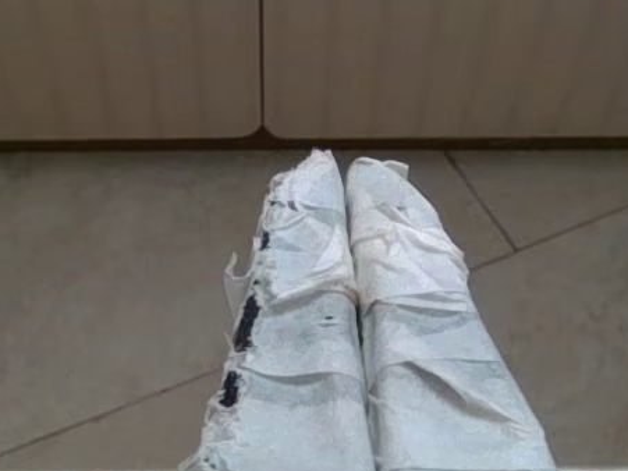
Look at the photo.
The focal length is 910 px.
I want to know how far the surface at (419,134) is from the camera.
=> 92.7 centimeters
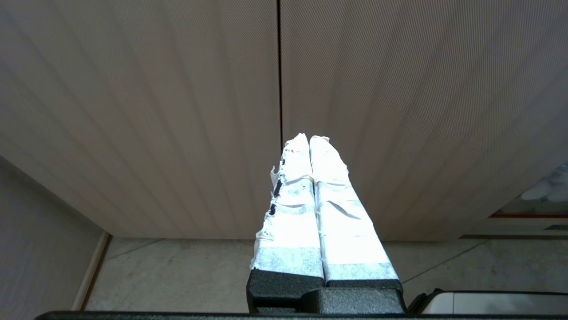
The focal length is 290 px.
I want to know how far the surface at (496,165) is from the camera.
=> 43.2 centimeters
